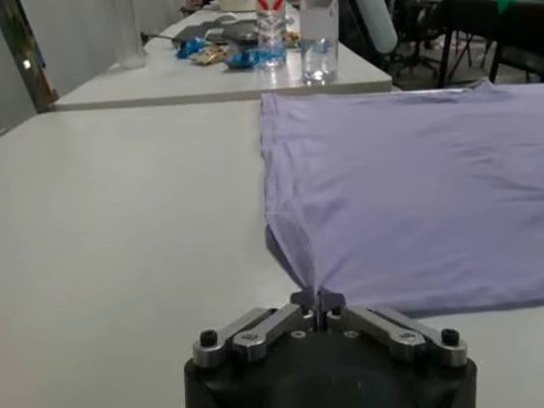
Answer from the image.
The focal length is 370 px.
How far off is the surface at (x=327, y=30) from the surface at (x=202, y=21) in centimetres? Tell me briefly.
About 122.3 cm.
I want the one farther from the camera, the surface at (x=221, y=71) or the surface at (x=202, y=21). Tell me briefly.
It would be the surface at (x=202, y=21).
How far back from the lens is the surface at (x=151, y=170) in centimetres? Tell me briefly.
Its depth is about 40.5 cm.
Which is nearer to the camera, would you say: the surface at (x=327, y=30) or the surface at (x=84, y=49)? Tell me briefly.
The surface at (x=327, y=30) is closest.
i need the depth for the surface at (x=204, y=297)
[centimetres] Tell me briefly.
That's 24.1 cm.
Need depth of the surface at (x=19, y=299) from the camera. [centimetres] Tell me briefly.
It's 25.3 cm away.
